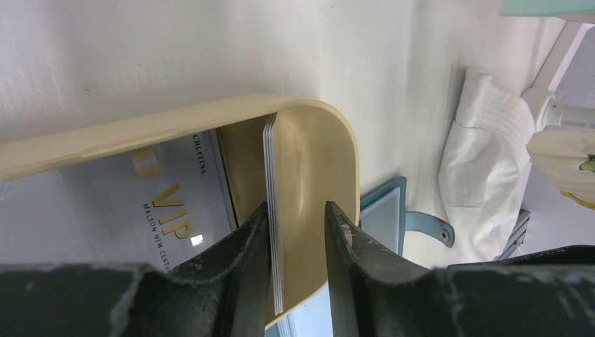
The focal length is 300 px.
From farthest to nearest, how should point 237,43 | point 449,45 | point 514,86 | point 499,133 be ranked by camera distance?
point 514,86, point 499,133, point 449,45, point 237,43

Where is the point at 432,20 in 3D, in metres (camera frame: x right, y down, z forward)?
(0.099, -0.113, 0.229)

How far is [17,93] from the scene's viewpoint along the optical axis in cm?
9.7

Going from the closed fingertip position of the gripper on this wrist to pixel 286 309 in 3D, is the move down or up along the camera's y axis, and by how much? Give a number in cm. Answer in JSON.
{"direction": "down", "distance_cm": 5.2}

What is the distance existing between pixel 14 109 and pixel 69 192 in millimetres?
31

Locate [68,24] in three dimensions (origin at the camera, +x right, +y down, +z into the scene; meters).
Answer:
(-0.078, -0.049, 0.101)

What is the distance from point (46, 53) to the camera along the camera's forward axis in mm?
99

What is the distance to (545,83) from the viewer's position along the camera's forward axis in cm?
40.1

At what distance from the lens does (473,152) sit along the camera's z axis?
0.960ft

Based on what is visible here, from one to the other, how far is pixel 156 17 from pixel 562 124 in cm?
47.0

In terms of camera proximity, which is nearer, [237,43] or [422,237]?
[237,43]

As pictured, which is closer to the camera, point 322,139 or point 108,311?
point 108,311

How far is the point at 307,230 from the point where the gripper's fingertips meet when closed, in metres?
0.036

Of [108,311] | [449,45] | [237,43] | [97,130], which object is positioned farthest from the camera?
[449,45]

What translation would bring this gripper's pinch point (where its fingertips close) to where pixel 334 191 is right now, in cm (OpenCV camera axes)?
(1.9, -0.7, 1.6)

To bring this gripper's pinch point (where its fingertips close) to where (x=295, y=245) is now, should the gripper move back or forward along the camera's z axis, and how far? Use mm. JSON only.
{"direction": "forward", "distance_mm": 30}

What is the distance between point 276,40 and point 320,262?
120mm

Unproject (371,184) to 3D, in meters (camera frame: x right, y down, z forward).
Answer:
(0.054, 0.012, 0.237)

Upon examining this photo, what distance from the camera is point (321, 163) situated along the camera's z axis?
0.546 feet

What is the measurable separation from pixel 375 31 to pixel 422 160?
13.2cm

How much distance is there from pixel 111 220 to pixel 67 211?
0.014 m

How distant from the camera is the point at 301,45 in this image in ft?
0.530

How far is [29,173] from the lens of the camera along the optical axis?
7.2cm

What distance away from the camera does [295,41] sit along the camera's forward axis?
158 mm

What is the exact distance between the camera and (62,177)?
4.02 inches

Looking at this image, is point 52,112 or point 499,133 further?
point 499,133
